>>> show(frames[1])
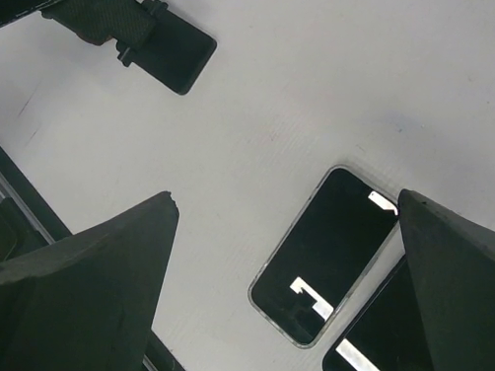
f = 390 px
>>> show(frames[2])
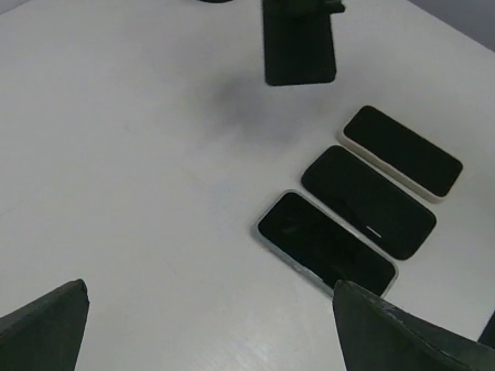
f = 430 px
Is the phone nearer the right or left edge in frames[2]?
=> right
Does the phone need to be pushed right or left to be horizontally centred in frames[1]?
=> left
